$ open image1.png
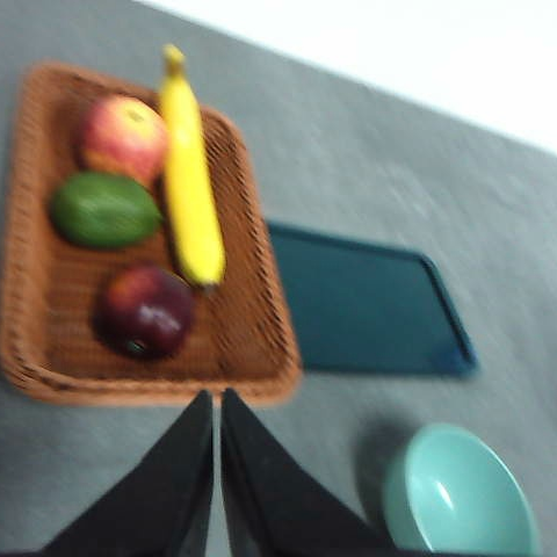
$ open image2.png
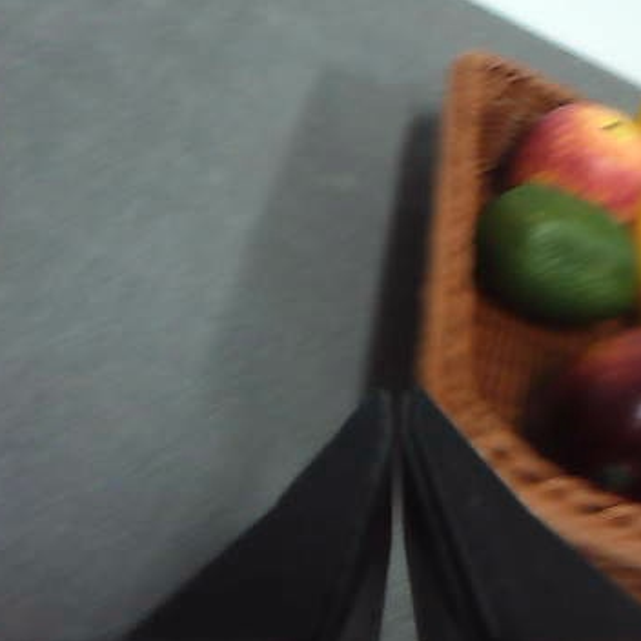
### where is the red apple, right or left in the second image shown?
Right.

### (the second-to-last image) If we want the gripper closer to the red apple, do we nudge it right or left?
Left.

